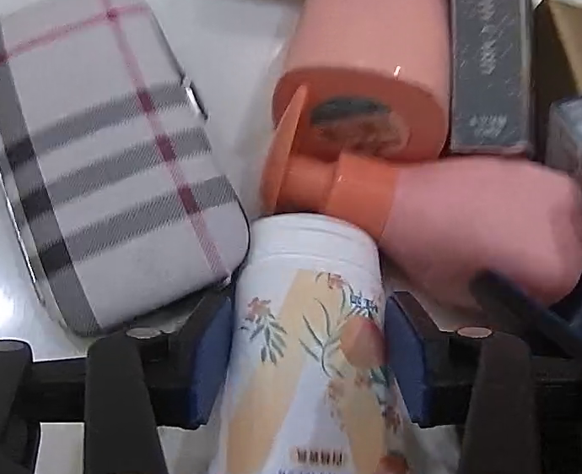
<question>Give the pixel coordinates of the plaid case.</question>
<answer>column 110, row 152</answer>
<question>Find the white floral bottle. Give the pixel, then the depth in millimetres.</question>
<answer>column 309, row 346, 142 millimeters</answer>
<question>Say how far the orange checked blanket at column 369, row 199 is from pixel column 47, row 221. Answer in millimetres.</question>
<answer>I can't find the orange checked blanket in this picture.</answer>
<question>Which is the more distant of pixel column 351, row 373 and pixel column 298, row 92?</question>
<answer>Pixel column 298, row 92.</answer>
